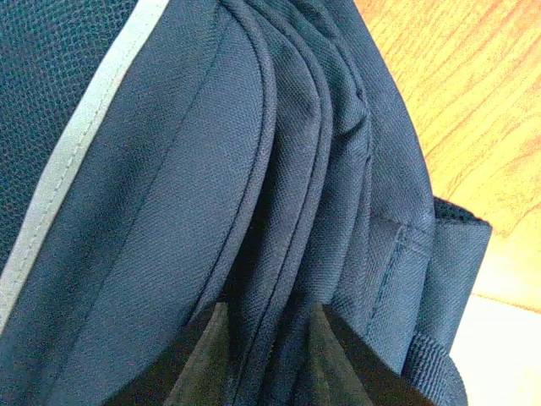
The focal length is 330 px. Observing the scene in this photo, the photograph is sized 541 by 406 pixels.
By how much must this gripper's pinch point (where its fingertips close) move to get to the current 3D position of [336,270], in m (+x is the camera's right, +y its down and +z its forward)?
(0.020, -0.015, 0.003)

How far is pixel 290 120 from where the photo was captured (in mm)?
99

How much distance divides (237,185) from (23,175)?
51 millimetres

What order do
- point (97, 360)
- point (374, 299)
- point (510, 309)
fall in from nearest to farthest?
point (97, 360) → point (374, 299) → point (510, 309)

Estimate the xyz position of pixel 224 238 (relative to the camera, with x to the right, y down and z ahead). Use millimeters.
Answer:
(-11, 9, 86)

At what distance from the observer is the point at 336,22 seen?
0.131m

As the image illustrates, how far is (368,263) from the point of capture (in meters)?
0.110

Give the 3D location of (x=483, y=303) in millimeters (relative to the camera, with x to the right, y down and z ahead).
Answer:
(104, 47, 157)

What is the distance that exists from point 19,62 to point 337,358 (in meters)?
0.098

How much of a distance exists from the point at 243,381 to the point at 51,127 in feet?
0.263

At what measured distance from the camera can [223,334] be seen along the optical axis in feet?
0.240

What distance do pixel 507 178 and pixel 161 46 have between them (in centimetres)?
16.9

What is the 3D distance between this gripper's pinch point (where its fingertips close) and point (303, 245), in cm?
2.4

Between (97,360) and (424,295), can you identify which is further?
(424,295)

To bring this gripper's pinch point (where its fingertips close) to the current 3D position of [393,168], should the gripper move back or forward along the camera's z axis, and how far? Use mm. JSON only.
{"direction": "forward", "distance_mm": 25}

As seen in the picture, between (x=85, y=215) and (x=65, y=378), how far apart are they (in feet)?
0.135

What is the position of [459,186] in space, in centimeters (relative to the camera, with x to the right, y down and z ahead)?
(9.6, -0.9, 16.4)

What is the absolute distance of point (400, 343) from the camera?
0.108 metres

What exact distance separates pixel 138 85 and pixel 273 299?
65 millimetres

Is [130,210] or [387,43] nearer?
[130,210]

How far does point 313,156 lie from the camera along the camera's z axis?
3.90 inches

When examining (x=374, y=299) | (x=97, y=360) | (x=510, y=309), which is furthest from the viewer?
(x=510, y=309)

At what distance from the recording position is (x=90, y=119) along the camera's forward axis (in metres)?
0.078

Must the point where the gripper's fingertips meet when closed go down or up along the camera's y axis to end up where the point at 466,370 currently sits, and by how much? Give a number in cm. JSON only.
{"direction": "down", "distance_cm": 4.5}

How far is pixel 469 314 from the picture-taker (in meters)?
0.157

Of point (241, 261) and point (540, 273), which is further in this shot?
point (540, 273)

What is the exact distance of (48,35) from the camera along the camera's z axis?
0.257 ft
